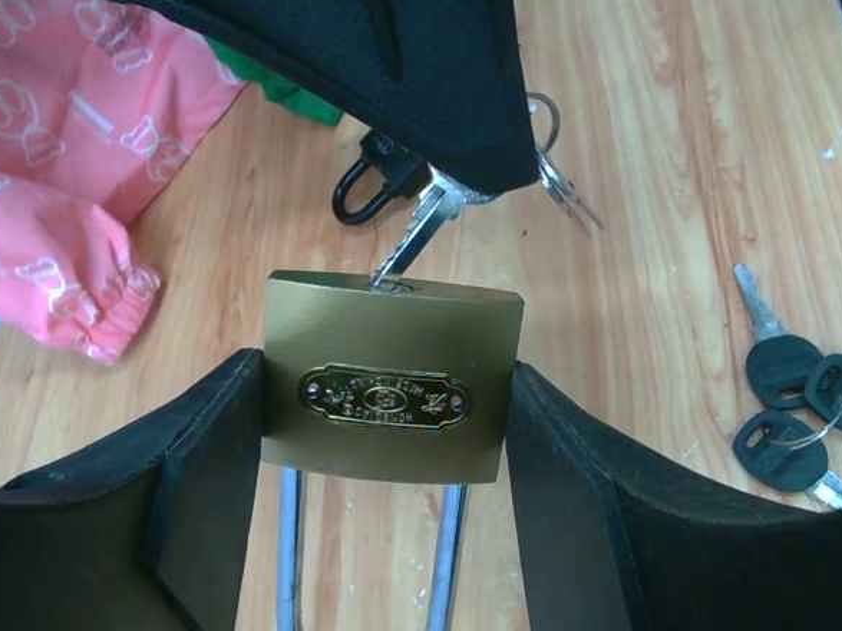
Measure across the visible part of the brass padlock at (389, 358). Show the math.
Physical size ≈ 4.4 cm
Endpoints: (380, 479), (396, 281)
Apparent size = sqrt((396 - 380)^2 + (479 - 281)^2) = 199 px
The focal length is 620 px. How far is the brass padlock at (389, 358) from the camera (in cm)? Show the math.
Depth = focal length * physical size / apparent size = 620 * 4.4 / 199 = 13.7 cm
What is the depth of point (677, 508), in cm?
6.3
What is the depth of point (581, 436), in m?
0.09
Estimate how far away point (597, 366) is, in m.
0.28
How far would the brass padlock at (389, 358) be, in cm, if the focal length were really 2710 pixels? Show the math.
Depth = focal length * physical size / apparent size = 2710 * 4.4 / 199 = 59.9 cm
